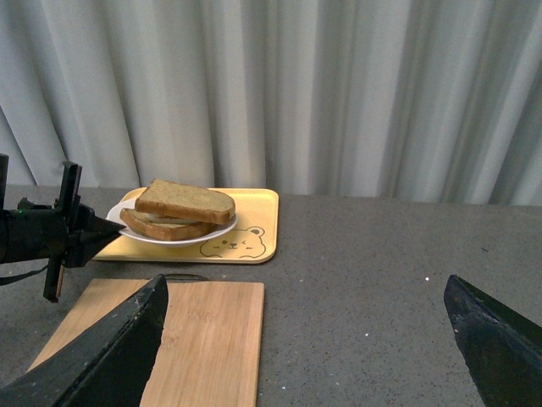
Question: Looking at this photo, would you say the spot at (345, 367) is nearer to the camera than the spot at (156, 290)? Return a boolean.
Answer: false

Question: Does the spot at (274, 192) or the spot at (500, 281) sit farther from the camera? Answer in a sentence.
Answer: The spot at (274, 192) sits farther back.

Question: distance camera the spot at (412, 252)
Measure in m. No need to be exact. Answer in a sentence.
Answer: It's 0.54 m away.

Question: Under 1.3 m from the camera, the spot at (73, 79)? Return a boolean.
Answer: true

